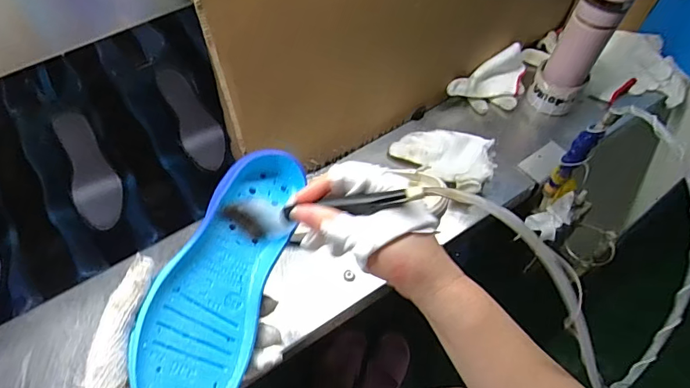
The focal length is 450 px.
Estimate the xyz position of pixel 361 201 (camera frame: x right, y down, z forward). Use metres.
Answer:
(0.012, 0.005, 0.334)

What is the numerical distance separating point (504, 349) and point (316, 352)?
3.168 feet

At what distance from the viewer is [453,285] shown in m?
0.316

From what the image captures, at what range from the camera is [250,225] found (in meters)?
0.371

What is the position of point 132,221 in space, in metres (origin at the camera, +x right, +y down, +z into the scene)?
(-0.357, 0.045, 0.743)

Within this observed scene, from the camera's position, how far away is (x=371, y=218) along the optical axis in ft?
1.079

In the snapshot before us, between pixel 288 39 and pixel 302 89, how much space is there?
8.9 cm

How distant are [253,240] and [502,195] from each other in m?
0.473

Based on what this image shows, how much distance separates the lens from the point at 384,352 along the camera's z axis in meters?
1.263

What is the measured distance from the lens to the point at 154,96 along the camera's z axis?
821mm

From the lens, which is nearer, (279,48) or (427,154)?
(279,48)

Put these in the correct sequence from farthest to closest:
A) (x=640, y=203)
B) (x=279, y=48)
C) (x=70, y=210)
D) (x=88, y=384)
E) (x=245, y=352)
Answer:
(x=640, y=203)
(x=70, y=210)
(x=279, y=48)
(x=245, y=352)
(x=88, y=384)

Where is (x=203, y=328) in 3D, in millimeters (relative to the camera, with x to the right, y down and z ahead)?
(-109, 103, 340)

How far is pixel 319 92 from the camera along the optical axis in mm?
637

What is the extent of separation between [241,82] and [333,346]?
887mm

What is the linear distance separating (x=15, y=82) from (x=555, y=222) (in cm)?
103.4

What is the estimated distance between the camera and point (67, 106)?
33.55 inches

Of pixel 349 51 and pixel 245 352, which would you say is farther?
pixel 349 51

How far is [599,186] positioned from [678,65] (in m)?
0.275

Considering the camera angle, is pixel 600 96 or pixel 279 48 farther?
pixel 600 96

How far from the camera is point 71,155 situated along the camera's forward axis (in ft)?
2.373

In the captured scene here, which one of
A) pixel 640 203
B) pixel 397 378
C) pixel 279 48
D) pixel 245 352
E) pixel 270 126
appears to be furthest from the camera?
pixel 397 378

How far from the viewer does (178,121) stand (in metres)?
0.787
